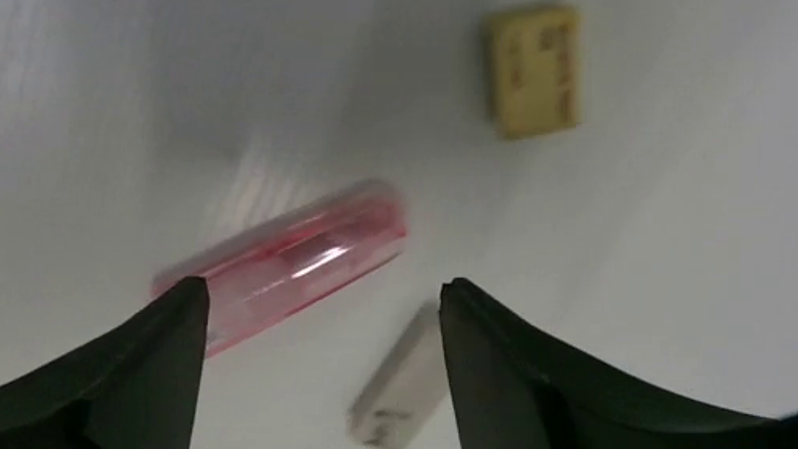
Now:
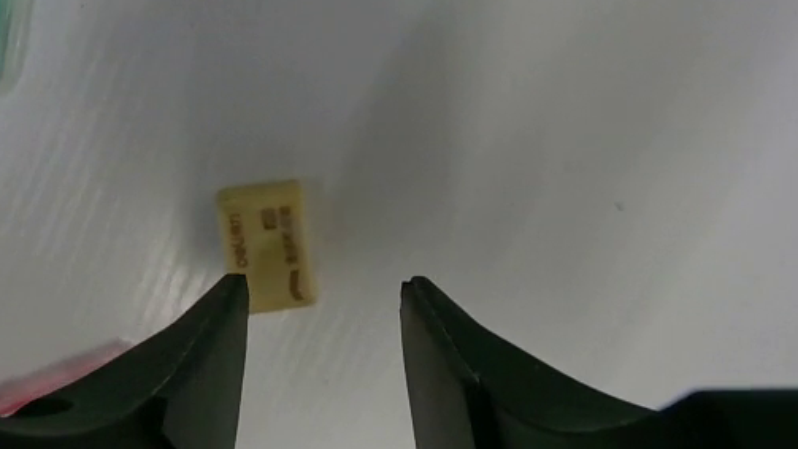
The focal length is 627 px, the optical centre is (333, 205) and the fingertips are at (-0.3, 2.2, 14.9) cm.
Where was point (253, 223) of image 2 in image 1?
[531, 43]
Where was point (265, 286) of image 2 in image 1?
[532, 109]
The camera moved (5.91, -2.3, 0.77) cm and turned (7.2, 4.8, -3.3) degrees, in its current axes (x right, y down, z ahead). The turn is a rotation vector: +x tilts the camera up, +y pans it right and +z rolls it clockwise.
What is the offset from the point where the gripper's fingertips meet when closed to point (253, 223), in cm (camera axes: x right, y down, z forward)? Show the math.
Match in image 1: (531, 43)
Lens distortion: small
Without the rotation = (531, 43) rotated by (-7.2, -4.8, 3.3) degrees = (477, 137)
Parallax in x = 477 - 253 = 224 px
Pixels from centre = 477 - 333 = 144 px
Depth = (focal length · move right - pixels from centre · move ahead) / parallax = (627 · 5.91 - 144 · 0.77) / 224 = (3705.57 - 110.88) / 224 = 3594.69 / 224 = 16.0 cm
Right of the camera = (x - centre x) · depth / focal length = (253 - 333) · 16.0 / 627 = -2.0 cm
Down from the camera = (y - centre y) · depth / focal length = (223 - 205) · 16.0 / 627 = 0.5 cm
Offset = (right, down, depth) - fingertips = (-2.0, 0.5, 16.0) - (-0.3, 2.2, 14.9) = (-1.7, -1.7, 1.1) cm
Would the fingertips close on that exact spot? no
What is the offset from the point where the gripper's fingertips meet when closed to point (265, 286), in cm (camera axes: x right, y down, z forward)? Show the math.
Match in image 1: (532, 109)
Lens distortion: small
Without the rotation = (532, 109) rotated by (-7.2, -4.8, 3.3) degrees = (477, 199)
Parallax in x = 477 - 265 = 212 px
Pixels from centre = 477 - 333 = 144 px
Depth = (focal length · move right - pixels from centre · move ahead) / parallax = (627 · 5.91 - 144 · 0.77) / 212 = (3705.57 - 110.88) / 212 = 3594.69 / 212 = 17.0 cm
Right of the camera = (x - centre x) · depth / focal length = (265 - 333) · 17.0 / 627 = -1.8 cm
Down from the camera = (y - centre y) · depth / focal length = (286 - 205) · 17.0 / 627 = 2.2 cm
Offset = (right, down, depth) - fingertips = (-1.8, 2.2, 17.0) - (-0.3, 2.2, 14.9) = (-1.5, 0.0, 2.1) cm
Would the fingertips close on that exact spot? maybe
